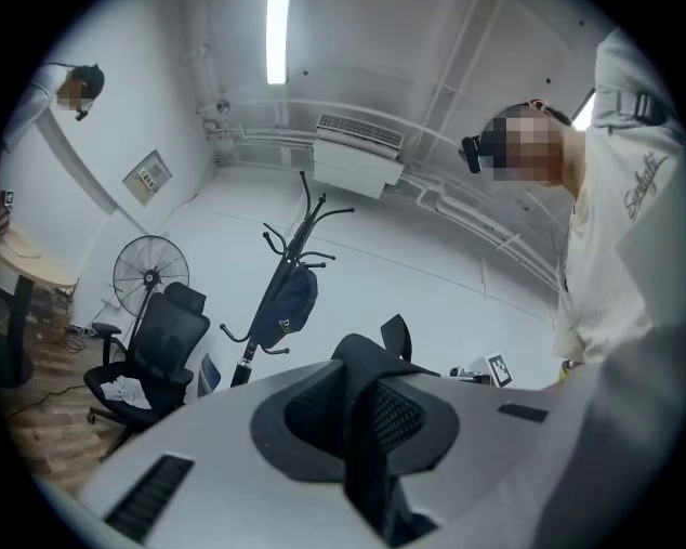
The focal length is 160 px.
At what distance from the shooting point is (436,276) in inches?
68.53

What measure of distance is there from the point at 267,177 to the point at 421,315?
2691 mm

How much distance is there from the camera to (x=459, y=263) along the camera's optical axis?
73.19 inches

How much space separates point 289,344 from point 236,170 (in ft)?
8.75

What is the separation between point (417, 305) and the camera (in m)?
1.57

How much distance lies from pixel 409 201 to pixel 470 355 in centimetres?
213.4

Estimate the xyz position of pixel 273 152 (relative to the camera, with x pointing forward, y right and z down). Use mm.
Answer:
(1897, -992, -1739)

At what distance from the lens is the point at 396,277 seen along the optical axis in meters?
1.67

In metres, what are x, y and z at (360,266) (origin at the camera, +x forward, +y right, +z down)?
(1.675, 0.185, -0.079)

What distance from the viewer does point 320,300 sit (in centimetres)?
148.9

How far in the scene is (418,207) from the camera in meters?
2.15

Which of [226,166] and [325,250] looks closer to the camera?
[325,250]

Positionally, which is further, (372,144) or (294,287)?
(372,144)

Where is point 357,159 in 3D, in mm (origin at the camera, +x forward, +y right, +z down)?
(1522, 152, -1223)

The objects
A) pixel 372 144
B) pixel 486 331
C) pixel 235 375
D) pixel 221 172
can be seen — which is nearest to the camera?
pixel 235 375

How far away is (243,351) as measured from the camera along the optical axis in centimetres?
121.2

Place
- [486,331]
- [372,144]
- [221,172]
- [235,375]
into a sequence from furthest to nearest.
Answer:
[221,172] > [486,331] > [372,144] > [235,375]

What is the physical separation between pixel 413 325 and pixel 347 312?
2.190ft

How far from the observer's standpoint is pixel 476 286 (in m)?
1.76

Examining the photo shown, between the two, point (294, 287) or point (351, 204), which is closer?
point (294, 287)

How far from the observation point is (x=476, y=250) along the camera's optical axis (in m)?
2.00

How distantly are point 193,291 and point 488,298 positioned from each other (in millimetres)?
3182

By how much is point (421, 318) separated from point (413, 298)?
224mm
